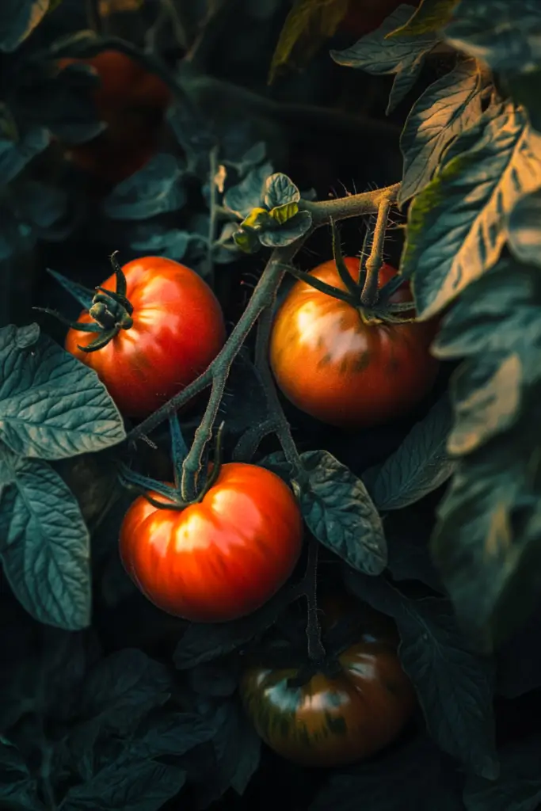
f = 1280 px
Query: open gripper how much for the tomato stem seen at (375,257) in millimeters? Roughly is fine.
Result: 5 millimetres.
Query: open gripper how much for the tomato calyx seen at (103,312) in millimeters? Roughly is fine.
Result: 39 millimetres.
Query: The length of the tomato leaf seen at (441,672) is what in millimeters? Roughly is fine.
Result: 90 millimetres.
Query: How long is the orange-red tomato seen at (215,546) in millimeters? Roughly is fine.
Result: 68 millimetres.
